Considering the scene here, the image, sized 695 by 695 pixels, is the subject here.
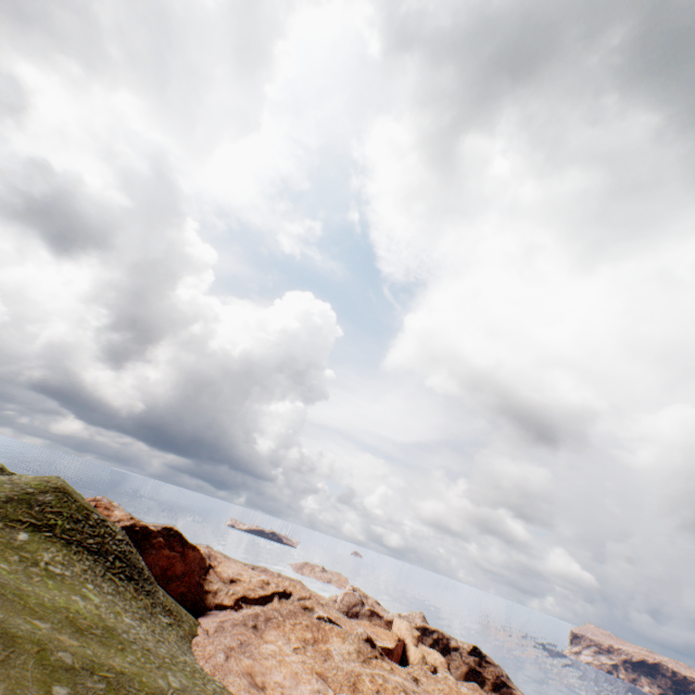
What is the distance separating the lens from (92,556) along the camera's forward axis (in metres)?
33.5

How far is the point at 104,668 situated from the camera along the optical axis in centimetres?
1884

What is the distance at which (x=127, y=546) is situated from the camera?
38750 mm

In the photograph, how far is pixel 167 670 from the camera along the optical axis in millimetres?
24219

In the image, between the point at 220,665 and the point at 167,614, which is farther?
the point at 167,614

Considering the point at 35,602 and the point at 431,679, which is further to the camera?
the point at 431,679

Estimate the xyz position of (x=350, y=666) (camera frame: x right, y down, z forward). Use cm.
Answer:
(35, 4084, 4453)

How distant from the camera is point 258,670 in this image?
3362 centimetres

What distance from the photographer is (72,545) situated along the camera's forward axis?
3262 cm

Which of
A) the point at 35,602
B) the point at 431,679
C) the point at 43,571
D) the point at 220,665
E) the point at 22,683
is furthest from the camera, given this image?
the point at 431,679

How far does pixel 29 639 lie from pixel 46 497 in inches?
921

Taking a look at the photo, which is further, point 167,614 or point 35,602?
point 167,614

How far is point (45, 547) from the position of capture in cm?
3014

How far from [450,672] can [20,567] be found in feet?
261

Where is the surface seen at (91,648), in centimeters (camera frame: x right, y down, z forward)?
(-1466, 1728, 1992)

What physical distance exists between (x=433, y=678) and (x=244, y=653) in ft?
118

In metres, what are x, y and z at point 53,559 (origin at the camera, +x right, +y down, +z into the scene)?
(-25.19, 18.20, 29.80)

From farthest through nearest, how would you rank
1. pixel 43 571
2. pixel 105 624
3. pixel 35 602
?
pixel 43 571 → pixel 105 624 → pixel 35 602

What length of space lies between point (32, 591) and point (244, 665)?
20654 millimetres

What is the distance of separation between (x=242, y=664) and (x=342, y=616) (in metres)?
53.2

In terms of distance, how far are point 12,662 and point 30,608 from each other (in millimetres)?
6885

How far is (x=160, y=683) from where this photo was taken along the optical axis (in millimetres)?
21047

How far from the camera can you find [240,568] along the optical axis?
76500 mm
